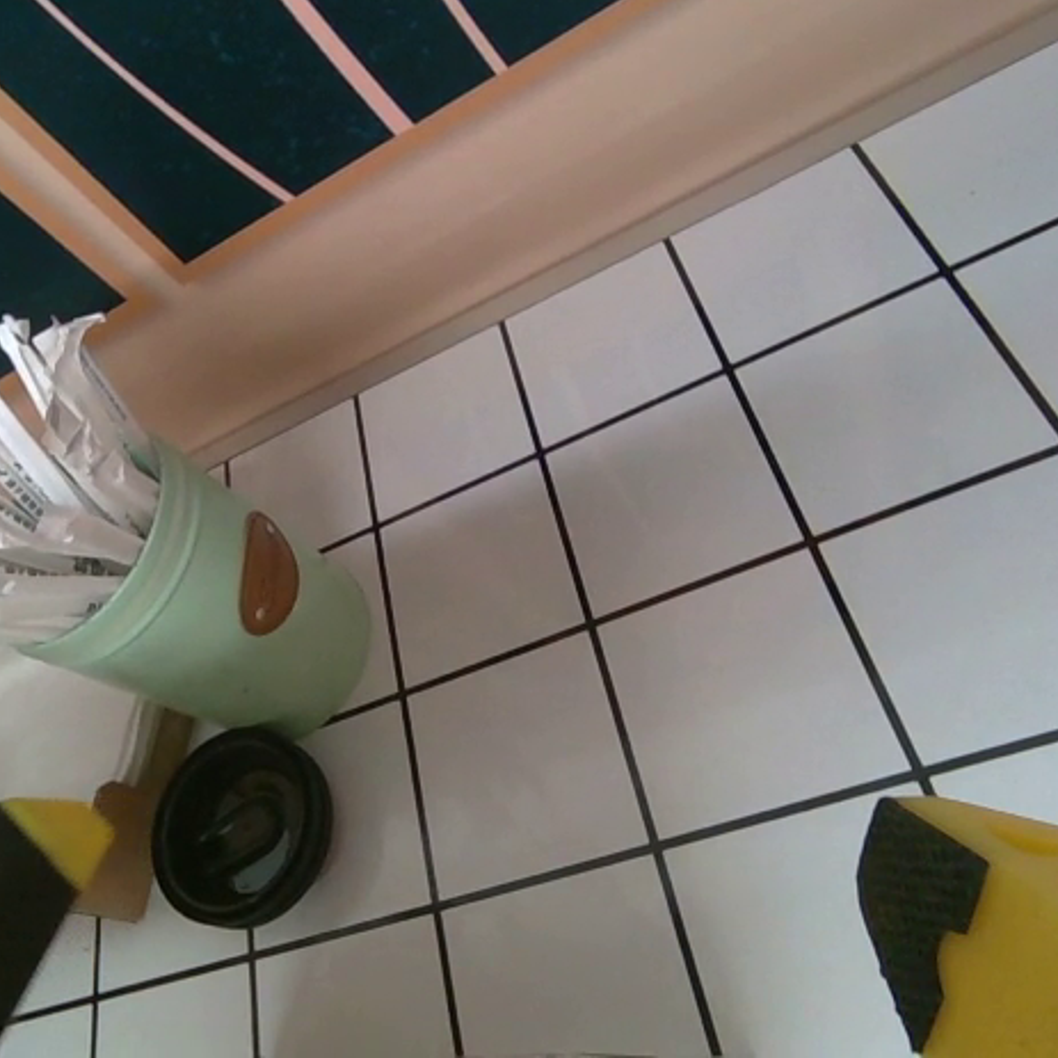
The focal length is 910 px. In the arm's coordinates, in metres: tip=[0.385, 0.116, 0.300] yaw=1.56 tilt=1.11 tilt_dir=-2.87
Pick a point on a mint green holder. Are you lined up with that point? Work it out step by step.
Mint green holder: pixel (170, 640)
Where the gripper would land if it went straight down: (843, 1019)
Error right in the picture ~ -0.206 m
Error up in the picture ~ 0.139 m
Picture right, in the arm's axes = (cos(yaw), sin(yaw)) = (cos(1.56), sin(1.56)) = (0.011, 1.000)
Picture up, in the arm's axes = (-sin(yaw), cos(yaw)) = (-1.000, 0.011)
Move = error right * picture right + error up * picture up = -0.206 * (0.011, 1.000) + 0.139 * (-1.000, 0.011) = (-0.141, -0.204) m
Target = tip + move = (0.385, 0.116) + (-0.141, -0.204) = (0.244, -0.088) m
Distance to move = sqrt((-0.141)**2 + (-0.204)**2) = 0.248 m
Lined up (within 0.02 m)? 0.248 >= 0.02, so no
